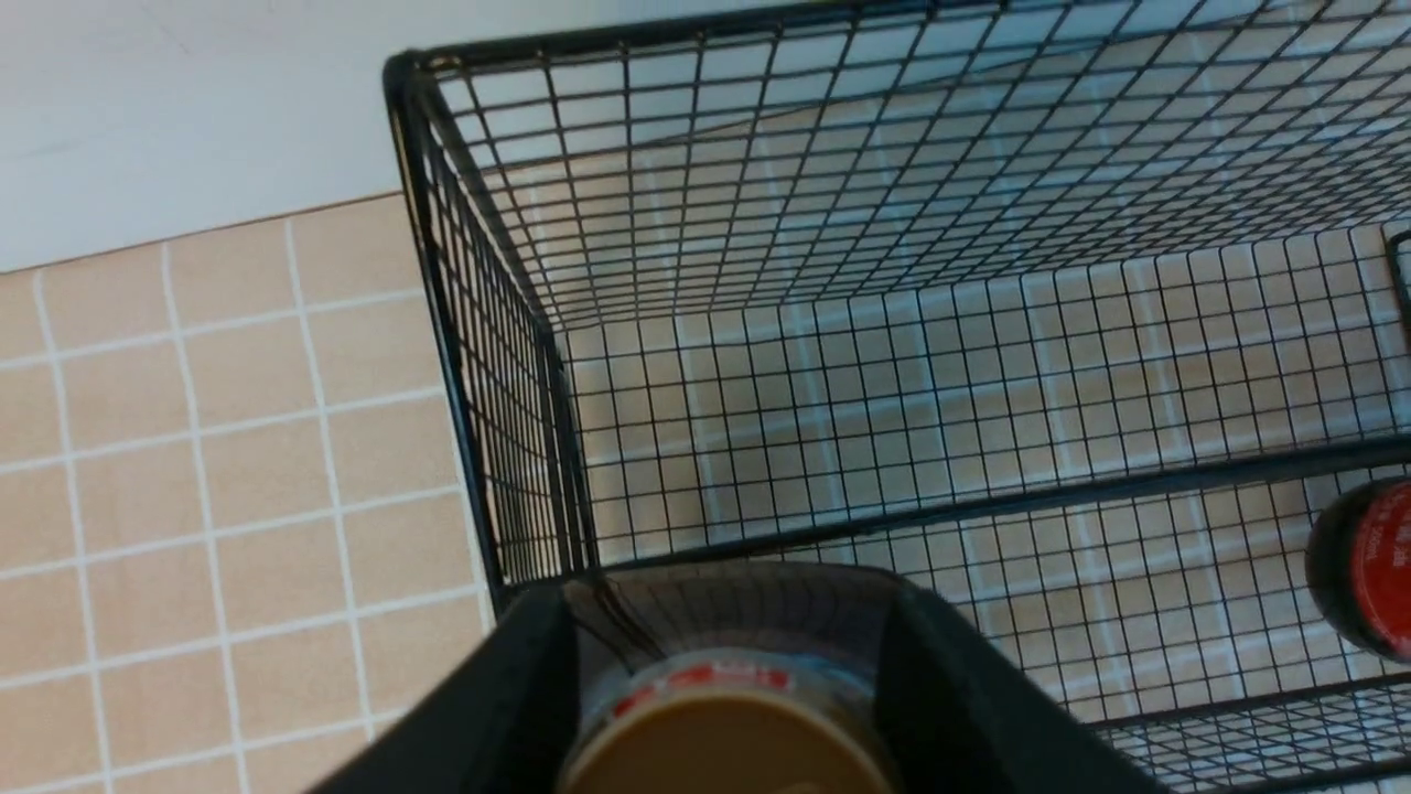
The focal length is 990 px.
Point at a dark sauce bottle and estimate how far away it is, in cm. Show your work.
Pixel: (1367, 568)
Edge pixels: (1357, 487), (1357, 645)
Size in the image = 645 - 487 = 158 px
Real size ≈ 5.5 cm
Depth = focal length · real size / size in the image = 990 · 5.5 / 158 = 34.5 cm
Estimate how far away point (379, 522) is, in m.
0.394
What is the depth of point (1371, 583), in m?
0.331
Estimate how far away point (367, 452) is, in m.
0.397
